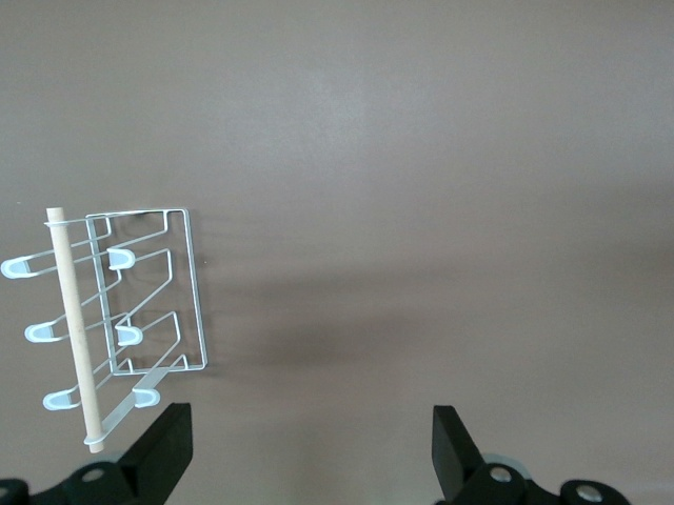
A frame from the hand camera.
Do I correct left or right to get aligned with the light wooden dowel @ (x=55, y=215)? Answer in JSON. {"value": "left"}
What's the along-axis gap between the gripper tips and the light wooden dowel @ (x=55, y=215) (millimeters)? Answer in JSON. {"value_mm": 214}
